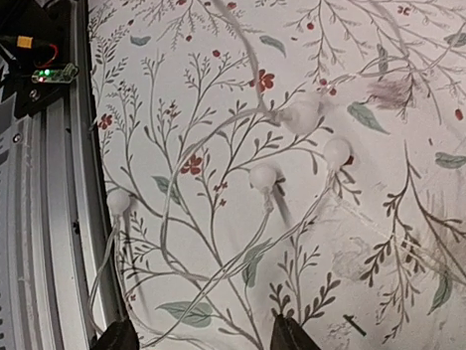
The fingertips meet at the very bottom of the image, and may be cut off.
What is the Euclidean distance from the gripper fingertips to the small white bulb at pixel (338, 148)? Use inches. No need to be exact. 5 inches
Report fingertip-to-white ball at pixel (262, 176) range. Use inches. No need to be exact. 5 inches
